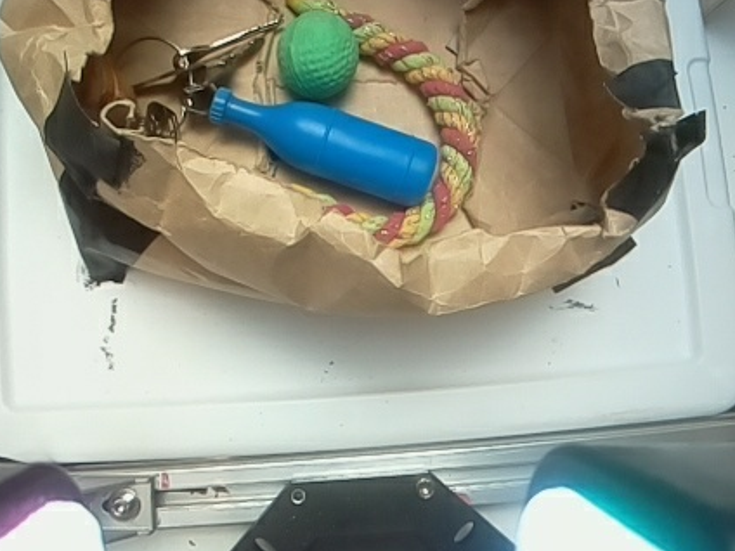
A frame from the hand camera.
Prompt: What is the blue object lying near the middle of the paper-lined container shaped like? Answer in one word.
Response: Bottle

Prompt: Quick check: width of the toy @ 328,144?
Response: about 34 mm

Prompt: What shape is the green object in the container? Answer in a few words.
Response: Round, like a ball

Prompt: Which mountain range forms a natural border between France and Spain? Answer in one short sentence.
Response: The Pyrenees form a natural border between France and Spain.

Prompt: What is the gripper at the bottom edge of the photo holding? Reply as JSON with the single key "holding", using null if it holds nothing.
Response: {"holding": null}

